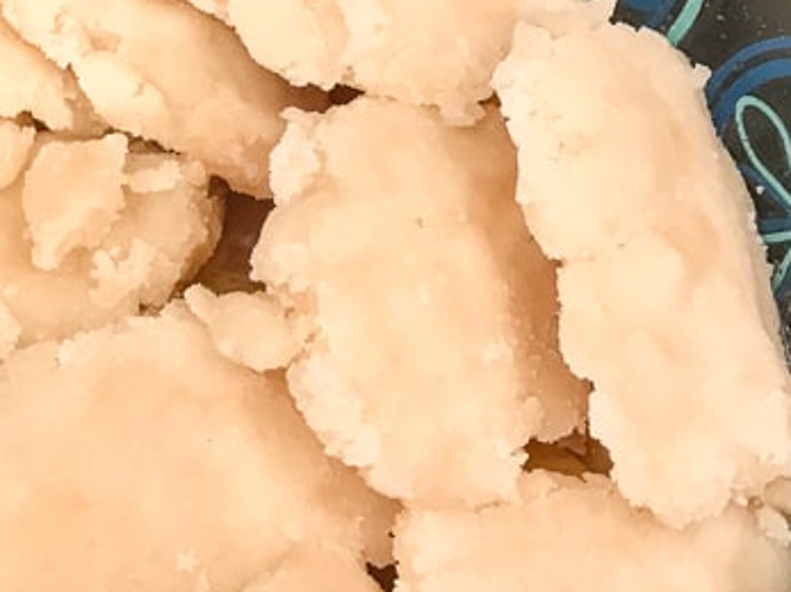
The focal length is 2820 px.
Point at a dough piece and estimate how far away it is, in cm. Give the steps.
Location: (657, 278)
Endpoints: (566, 33), (744, 497)
Span in the image = √((744 - 566)² + (497 - 33)²) = 497 px
Physical span ≈ 7.3 cm
Depth = focal length · physical span / span in the image = 2820 · 7.3 / 497 = 41.4 cm
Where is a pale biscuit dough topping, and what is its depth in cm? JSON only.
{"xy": [119, 447], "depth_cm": 41.2}
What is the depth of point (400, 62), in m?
0.43
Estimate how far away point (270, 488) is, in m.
0.41
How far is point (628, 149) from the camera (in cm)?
41.8
